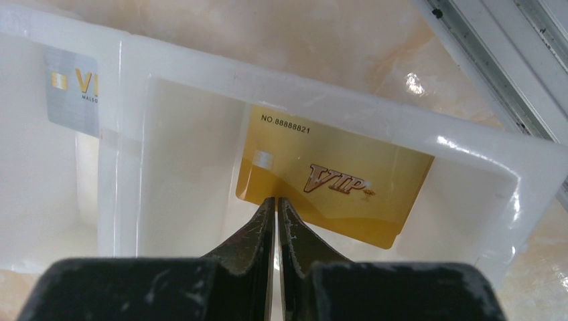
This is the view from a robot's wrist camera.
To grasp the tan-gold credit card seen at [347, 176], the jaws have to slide right.
